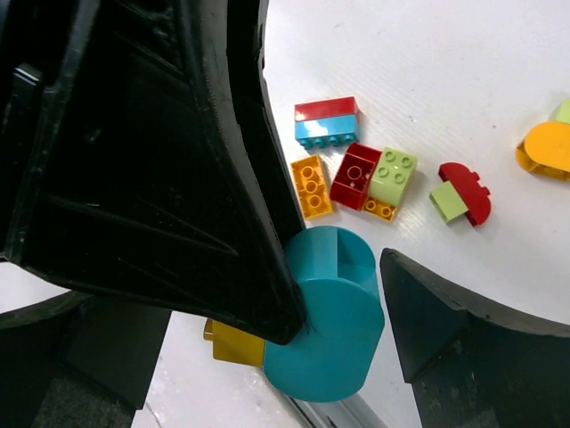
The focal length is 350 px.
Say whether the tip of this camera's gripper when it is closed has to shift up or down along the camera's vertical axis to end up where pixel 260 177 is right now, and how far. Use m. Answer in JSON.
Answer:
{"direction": "up", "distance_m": 0.031}

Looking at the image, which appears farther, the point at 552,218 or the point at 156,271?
the point at 552,218

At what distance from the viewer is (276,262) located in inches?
3.84

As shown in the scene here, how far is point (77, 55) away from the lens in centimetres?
6.3

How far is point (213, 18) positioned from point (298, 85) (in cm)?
35.7

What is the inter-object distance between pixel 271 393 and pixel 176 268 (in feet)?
1.06

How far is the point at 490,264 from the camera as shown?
0.32 metres

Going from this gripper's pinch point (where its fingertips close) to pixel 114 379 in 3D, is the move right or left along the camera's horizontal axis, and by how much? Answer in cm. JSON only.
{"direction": "left", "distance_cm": 4.4}

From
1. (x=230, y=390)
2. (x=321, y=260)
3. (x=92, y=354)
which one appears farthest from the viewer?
(x=230, y=390)

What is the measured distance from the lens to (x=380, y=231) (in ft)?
1.17

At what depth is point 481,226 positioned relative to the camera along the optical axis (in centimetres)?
32.7

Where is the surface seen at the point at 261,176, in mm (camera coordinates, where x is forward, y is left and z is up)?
(130, 12, 13)

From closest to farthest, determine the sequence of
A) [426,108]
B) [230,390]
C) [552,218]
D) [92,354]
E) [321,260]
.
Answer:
1. [92,354]
2. [321,260]
3. [552,218]
4. [426,108]
5. [230,390]

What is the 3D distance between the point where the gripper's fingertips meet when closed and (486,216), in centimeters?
23.0

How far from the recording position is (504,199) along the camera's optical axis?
32.4 centimetres

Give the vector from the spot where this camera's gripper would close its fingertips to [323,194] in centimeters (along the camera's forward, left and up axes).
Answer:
(21.8, -3.8, 3.6)

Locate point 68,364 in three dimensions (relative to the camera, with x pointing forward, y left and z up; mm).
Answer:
(76, 49, -34)

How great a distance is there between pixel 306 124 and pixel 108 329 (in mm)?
306

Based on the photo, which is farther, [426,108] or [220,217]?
[426,108]

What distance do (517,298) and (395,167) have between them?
0.16m

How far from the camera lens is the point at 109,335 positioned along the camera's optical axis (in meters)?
0.09

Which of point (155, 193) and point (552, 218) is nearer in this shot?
point (155, 193)

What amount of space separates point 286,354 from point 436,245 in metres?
0.26

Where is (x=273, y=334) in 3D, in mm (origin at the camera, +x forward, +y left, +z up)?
(109, 6, -38)

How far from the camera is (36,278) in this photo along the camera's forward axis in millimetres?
514

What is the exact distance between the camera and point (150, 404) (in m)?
0.42

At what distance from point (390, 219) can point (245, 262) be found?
26.4cm
